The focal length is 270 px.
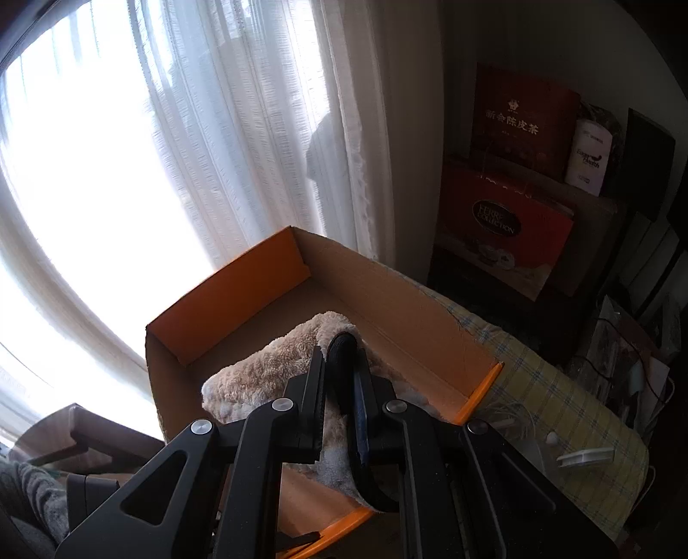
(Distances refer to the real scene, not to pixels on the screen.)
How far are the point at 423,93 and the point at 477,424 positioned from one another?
40.4 cm

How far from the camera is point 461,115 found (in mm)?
445

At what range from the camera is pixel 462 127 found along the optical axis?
0.464m

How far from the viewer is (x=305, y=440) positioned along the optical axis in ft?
0.225

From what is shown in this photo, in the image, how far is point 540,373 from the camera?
0.231 metres

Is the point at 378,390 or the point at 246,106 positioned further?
the point at 246,106

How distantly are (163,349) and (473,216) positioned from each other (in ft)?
2.014

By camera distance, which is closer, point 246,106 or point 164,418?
point 164,418

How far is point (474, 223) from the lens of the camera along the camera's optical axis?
52.1cm

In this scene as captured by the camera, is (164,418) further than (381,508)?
Yes

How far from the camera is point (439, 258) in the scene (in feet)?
2.102

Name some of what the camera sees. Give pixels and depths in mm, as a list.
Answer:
- white curtain (215, 129): 295 mm
- box (387, 309): 279 mm

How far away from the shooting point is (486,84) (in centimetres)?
35.4

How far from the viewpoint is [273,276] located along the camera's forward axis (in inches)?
13.71

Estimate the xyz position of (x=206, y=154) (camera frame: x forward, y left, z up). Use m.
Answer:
(0.311, 0.189, 0.188)

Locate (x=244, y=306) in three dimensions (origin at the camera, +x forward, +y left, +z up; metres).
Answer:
(0.338, 0.125, -0.028)

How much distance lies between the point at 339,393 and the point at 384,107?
1.039 ft

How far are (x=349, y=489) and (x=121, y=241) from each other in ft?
1.506
